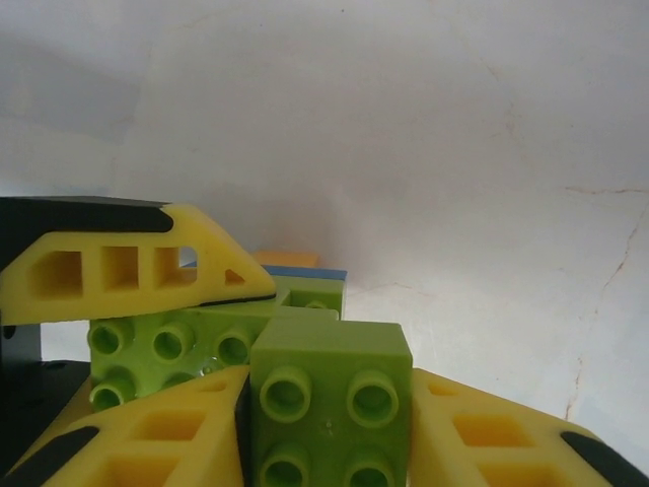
- the small green lego brick at (330, 379) from gripper fingertips: 2 centimeters
